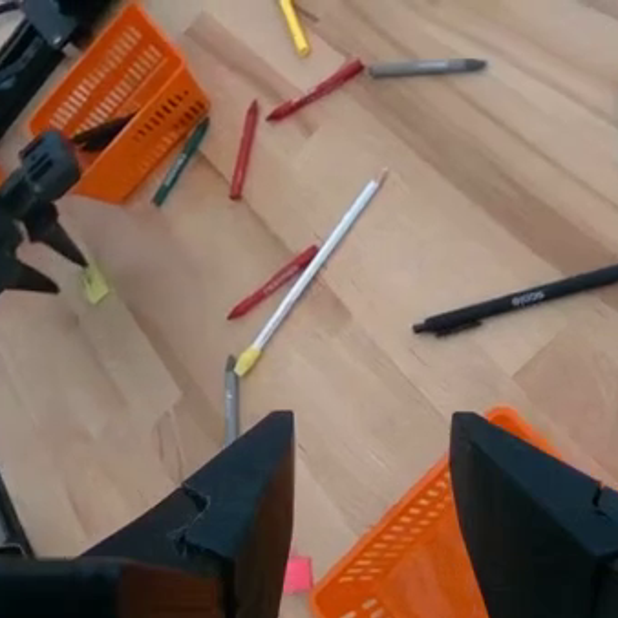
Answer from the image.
The gap from the gripper tips to the orange bin at 410,547 is around 27.1 cm.
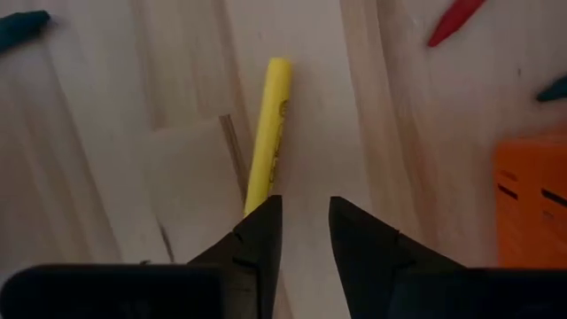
The gap from the gripper tips to the yellow stick is around 3.4 cm.
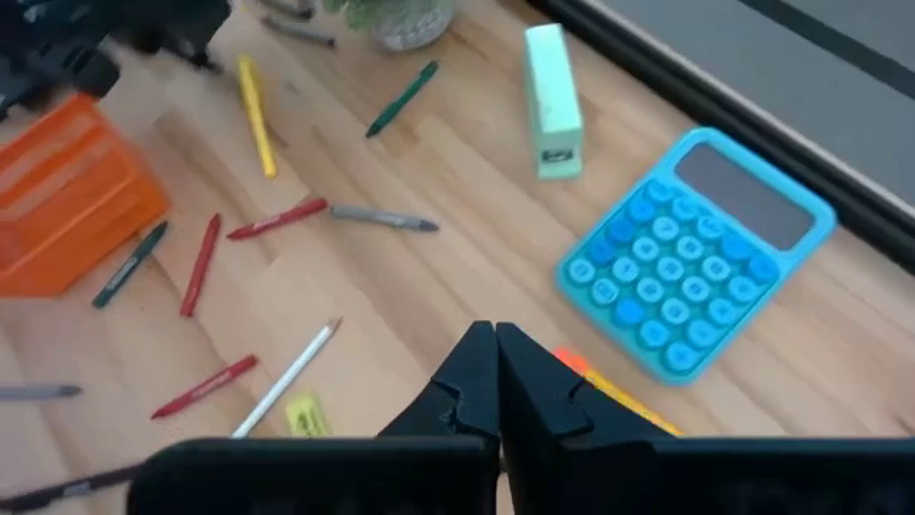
The gap from the gripper tips to the blue calculator at 694,249 is around 24.1 cm.
